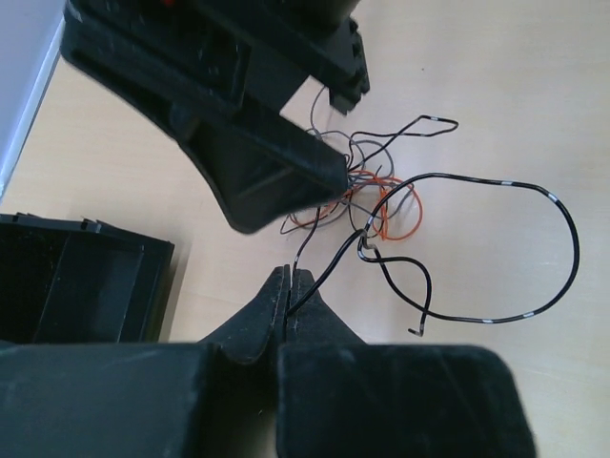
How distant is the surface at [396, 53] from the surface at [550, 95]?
about 14 centimeters
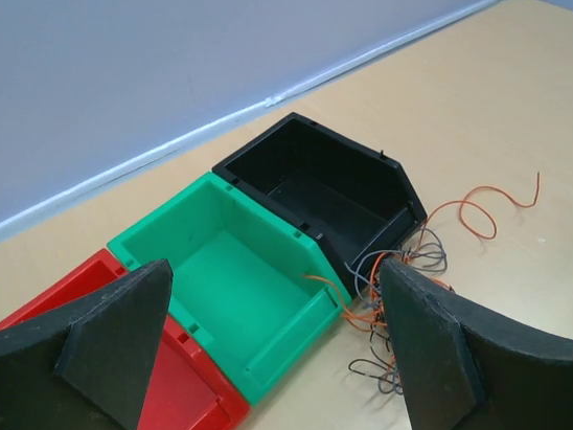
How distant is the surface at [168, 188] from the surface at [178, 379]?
about 24 centimeters
